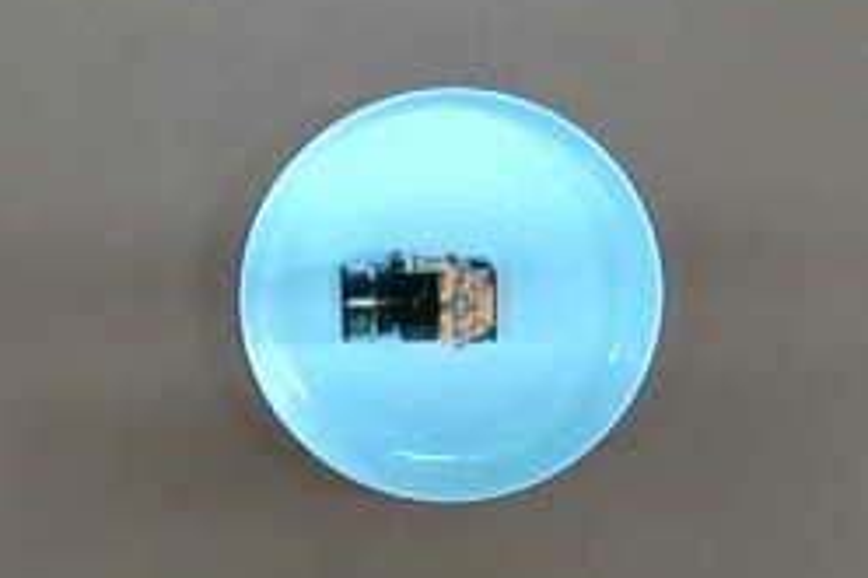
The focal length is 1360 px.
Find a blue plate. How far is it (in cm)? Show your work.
Position in the image: (463, 173)
Edges: (239, 294), (659, 294)
Size in the image = 659 - 239 = 420 px
Physical size ~ 18.3 cm
Distance from the camera = focal length * physical size / size in the image = 1360 * 18.3 / 420 = 59.3 cm
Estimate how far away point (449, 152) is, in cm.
59.7
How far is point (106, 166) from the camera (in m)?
0.603
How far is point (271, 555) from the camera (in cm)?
62.6
